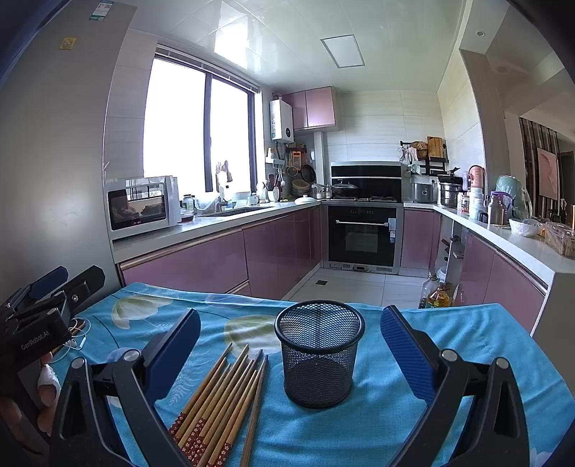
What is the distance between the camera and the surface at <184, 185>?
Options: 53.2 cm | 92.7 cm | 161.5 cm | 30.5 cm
161.5 cm
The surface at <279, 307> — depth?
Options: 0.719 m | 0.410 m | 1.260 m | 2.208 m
0.410 m
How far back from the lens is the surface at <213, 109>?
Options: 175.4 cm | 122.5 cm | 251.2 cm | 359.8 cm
175.4 cm
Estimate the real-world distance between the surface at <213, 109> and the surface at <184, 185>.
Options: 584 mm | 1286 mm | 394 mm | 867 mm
867 mm
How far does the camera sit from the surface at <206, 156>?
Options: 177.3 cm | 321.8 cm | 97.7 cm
177.3 cm
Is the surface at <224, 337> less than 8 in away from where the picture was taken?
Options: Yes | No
No
